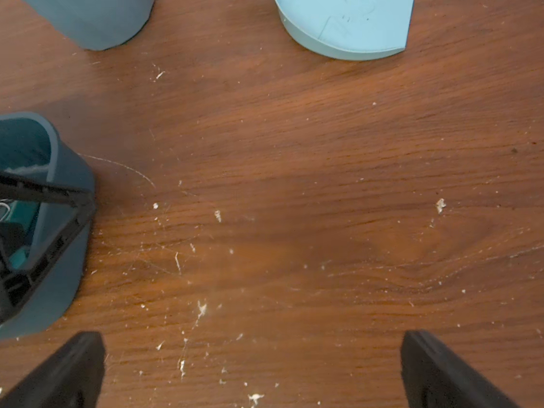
1. Looking at the image, how far left or right of the fingertips is the dark teal storage box near 14,142? (in cm) Tell me briefly.
Maybe 20 cm left.
2. fingertips to the dark teal storage box near 14,142, forward component along the tool axis only? (in cm) Tell me briefly.
20 cm ahead.
